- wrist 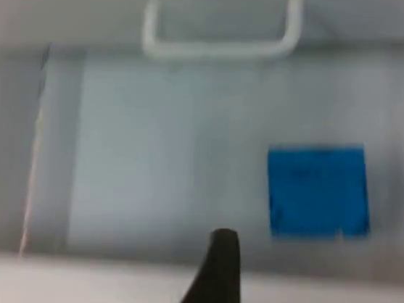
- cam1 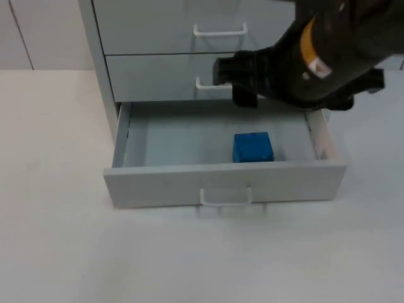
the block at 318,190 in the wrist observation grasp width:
4.9 cm
